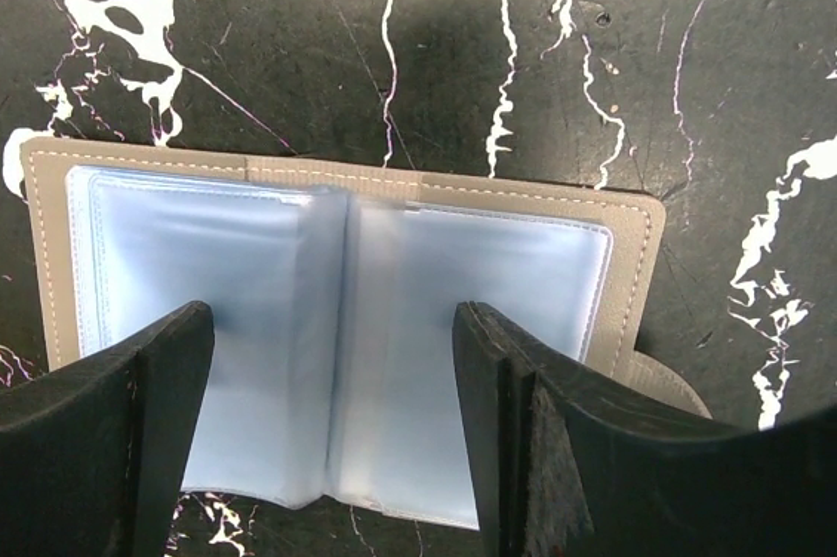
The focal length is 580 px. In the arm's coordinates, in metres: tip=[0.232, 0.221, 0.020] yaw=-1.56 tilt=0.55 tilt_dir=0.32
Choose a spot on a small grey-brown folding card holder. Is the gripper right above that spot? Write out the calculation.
Small grey-brown folding card holder: pixel (331, 270)
Where the gripper would land: (335, 306)
Gap right in the picture ≈ -0.001 m
Gap up in the picture ≈ 0.011 m
Picture right, in the arm's axes = (cos(yaw), sin(yaw)) = (cos(-1.56), sin(-1.56)) = (0.011, -1.000)
Picture up, in the arm's axes = (-sin(yaw), cos(yaw)) = (1.000, 0.011)
Move = gap right · picture right + gap up · picture up = -0.001 · (0.011, -1.000) + 0.011 · (1.000, 0.011) = (0.011, 0.001) m
New position = tip + move = (0.232, 0.221) + (0.011, 0.001) = (0.243, 0.222) m
Length of the move = √(0.011² + 0.001²) = 0.011 m
Lined up (within 0.02 m)? 0.011 < 0.02, so yes
